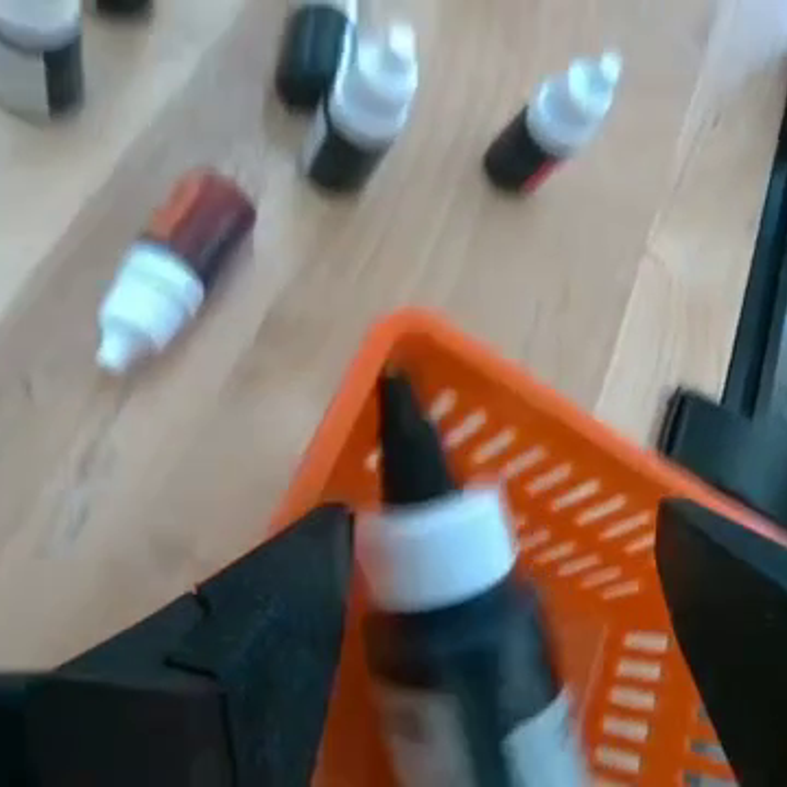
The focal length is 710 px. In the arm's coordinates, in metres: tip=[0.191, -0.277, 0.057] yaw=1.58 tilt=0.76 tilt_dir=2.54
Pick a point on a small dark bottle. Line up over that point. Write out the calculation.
Small dark bottle: pixel (451, 591)
Where the gripper would land: (465, 528)
Offset right in the image ≈ -0.001 m
Offset up in the image ≈ -0.010 m
Image right, in the arm's axes = (cos(yaw), sin(yaw)) = (cos(1.58), sin(1.58)) = (-0.009, 1.000)
Image up, in the arm's axes = (-sin(yaw), cos(yaw)) = (-1.000, -0.009)
Move = offset right × image right + offset up × image up = -0.001 × (-0.009, 1.000) + (-0.010) × (-1.000, -0.009) = (0.010, -0.001) m
New position = tip + move = (0.191, -0.277) + (0.010, -0.001) = (0.201, -0.278) m
Distance to move = √(0.010² + (-0.001)²) = 0.010 m
Lined up to begin with (within 0.02 m)? 0.010 < 0.02, so yes
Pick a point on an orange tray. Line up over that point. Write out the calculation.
Orange tray: pixel (571, 525)
Where the gripper would land: (465, 528)
Offset right in the image ≈ 0.036 m
Offset up in the image ≈ 0.003 m
Image right, in the arm's axes = (cos(yaw), sin(yaw)) = (cos(1.58), sin(1.58)) = (-0.009, 1.000)
Image up, in the arm's axes = (-sin(yaw), cos(yaw)) = (-1.000, -0.009)
Move = offset right × image right + offset up × image up = 0.036 × (-0.009, 1.000) + 0.003 × (-1.000, -0.009) = (-0.003, 0.036) m
New position = tip + move = (0.191, -0.277) + (-0.003, 0.036) = (0.188, -0.241) m
Distance to move = √((-0.003)² + 0.036²) = 0.036 m
Lined up to begin with (within 0.02 m)? 0.036 ≥ 0.02, so no
